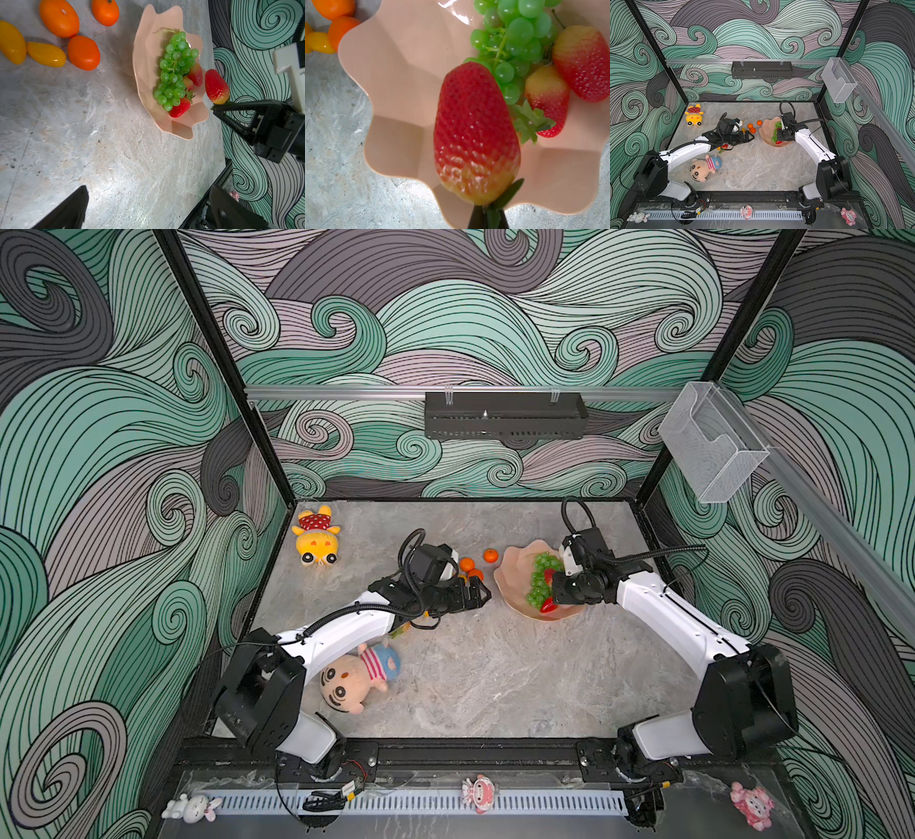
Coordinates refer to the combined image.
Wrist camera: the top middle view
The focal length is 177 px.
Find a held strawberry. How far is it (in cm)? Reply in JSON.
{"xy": [475, 132], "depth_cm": 7.5}
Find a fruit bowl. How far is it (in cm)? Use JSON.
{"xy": [405, 56], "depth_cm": 19.0}
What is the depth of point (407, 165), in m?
0.168
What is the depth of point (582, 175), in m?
0.141
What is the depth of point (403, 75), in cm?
18.8
